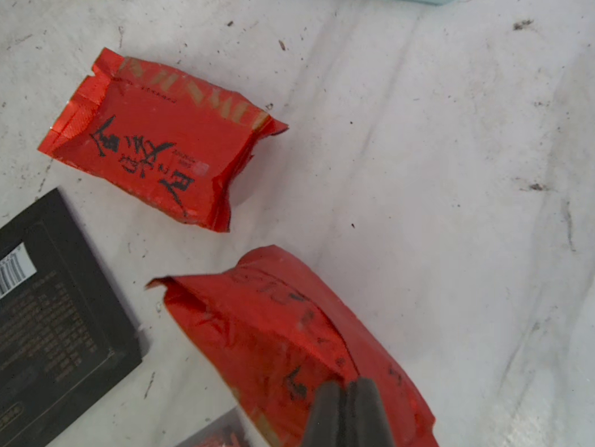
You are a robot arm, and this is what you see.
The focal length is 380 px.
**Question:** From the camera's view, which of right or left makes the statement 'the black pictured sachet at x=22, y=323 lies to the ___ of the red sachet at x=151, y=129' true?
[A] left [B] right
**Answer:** [A] left

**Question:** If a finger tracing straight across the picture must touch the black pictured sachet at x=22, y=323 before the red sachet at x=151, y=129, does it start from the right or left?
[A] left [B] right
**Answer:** [A] left

